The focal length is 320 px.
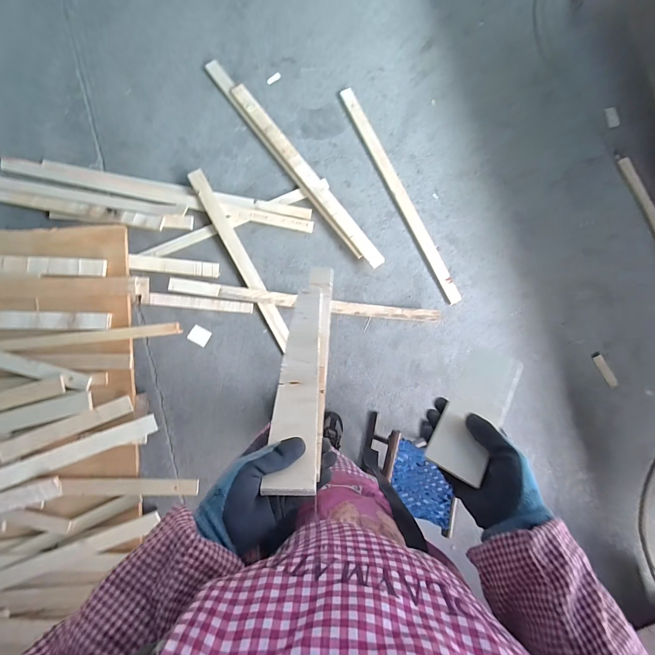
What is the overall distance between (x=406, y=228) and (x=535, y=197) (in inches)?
20.98

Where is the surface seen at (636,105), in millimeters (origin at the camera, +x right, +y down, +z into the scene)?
(1202, -865, 1255)

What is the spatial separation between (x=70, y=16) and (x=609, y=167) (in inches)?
84.71

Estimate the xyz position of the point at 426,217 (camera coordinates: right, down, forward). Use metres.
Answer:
(0.386, -0.431, 1.258)

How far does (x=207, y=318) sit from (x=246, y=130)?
2.391 ft

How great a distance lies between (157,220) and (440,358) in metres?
1.144

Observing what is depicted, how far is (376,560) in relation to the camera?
22.0 cm

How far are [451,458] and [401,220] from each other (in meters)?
1.058

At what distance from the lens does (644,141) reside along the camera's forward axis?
125.6cm

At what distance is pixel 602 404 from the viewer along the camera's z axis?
4.262 feet

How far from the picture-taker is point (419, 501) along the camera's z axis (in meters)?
0.953

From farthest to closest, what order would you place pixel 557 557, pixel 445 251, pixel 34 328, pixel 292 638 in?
1. pixel 445 251
2. pixel 34 328
3. pixel 557 557
4. pixel 292 638

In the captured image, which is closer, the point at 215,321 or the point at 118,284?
the point at 118,284

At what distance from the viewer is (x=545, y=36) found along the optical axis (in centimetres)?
138.1

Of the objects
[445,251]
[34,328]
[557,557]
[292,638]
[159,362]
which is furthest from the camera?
[445,251]

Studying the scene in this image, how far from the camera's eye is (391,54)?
51.05 inches

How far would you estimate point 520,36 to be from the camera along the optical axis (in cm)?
137.5

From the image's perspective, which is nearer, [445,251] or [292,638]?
[292,638]

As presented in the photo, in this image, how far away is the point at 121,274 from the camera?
100.7 cm

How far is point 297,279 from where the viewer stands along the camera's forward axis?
1.196 metres

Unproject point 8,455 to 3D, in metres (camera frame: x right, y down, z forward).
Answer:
(-0.842, 0.337, 0.851)

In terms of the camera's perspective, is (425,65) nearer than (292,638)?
No

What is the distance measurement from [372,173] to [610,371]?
1.235 meters
